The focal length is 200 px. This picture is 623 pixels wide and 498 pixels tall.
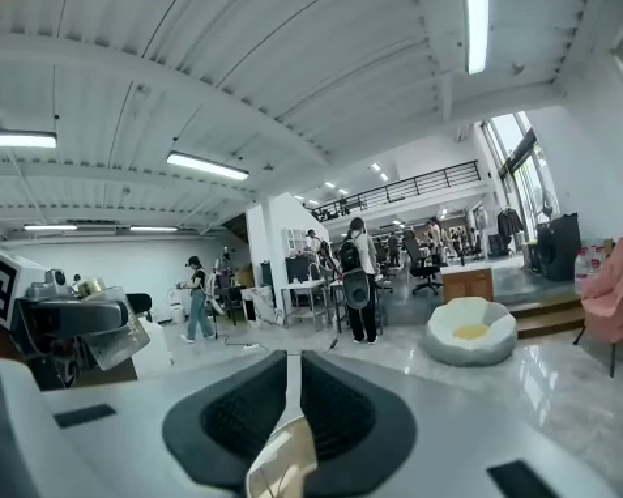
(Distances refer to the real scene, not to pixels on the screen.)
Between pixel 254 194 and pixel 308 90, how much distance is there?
278.5cm

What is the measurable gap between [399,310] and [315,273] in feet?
5.406

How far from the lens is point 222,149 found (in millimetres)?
2512

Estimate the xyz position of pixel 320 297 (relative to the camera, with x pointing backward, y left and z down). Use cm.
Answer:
(-390.6, -19.0, 97.2)

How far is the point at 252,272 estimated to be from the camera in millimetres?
4815

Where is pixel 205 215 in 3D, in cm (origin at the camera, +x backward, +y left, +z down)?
(-487.1, 286.8, -93.7)

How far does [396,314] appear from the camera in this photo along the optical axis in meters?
2.868

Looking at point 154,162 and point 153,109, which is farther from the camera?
point 154,162

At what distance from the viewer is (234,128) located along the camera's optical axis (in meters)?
2.147

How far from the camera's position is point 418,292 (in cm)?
340.5

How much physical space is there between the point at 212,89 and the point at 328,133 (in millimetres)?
1733

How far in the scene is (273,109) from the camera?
1.976m

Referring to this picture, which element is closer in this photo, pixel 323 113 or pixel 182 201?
pixel 323 113

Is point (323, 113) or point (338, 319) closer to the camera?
point (323, 113)

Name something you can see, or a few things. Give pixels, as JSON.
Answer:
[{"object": "thin shiny strip", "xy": [280, 490]}]

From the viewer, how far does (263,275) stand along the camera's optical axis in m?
4.597

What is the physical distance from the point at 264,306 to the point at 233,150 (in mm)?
2978

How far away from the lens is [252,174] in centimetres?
347.4
